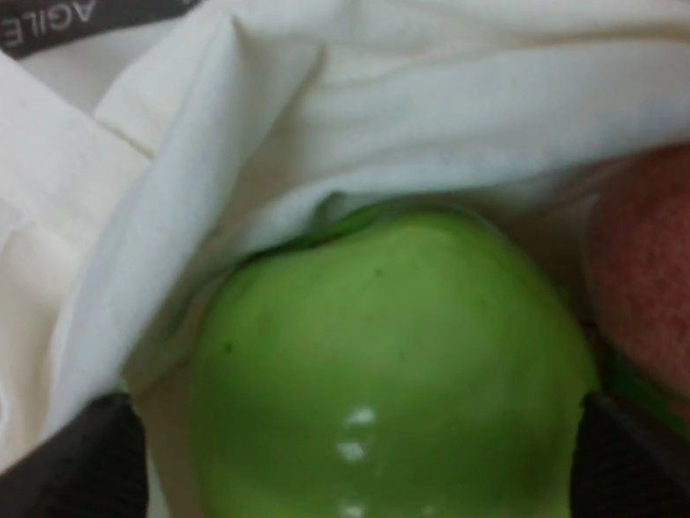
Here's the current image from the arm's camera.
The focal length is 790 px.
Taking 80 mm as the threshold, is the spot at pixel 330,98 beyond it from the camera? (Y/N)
Y

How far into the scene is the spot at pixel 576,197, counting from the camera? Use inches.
6.3

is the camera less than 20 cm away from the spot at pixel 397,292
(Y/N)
Y

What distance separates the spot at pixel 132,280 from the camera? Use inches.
4.7

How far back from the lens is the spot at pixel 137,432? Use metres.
0.114

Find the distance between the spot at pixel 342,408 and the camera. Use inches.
4.4

